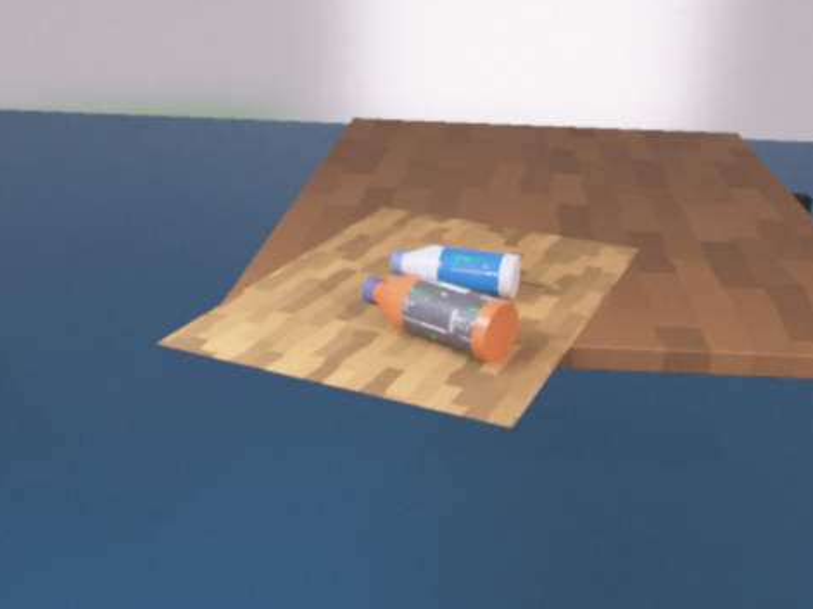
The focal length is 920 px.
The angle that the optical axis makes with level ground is 24 deg.
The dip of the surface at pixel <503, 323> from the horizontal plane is 90 deg.
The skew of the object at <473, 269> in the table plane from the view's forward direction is 72 deg.
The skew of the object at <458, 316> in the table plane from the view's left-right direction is 40 deg.
